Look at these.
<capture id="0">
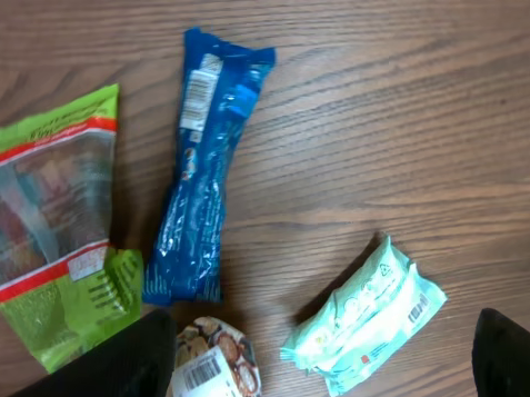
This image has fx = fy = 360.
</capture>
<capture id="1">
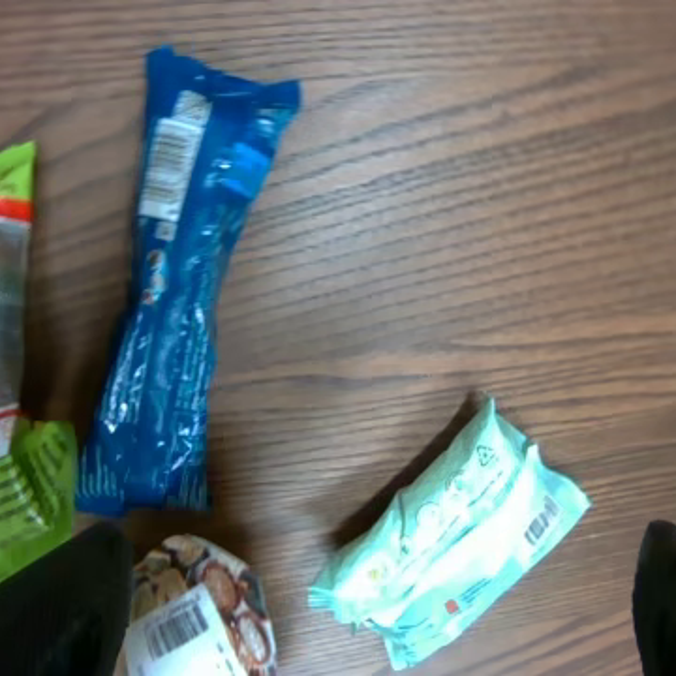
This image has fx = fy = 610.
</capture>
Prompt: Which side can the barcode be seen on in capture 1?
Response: right

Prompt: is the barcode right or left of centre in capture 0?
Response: right

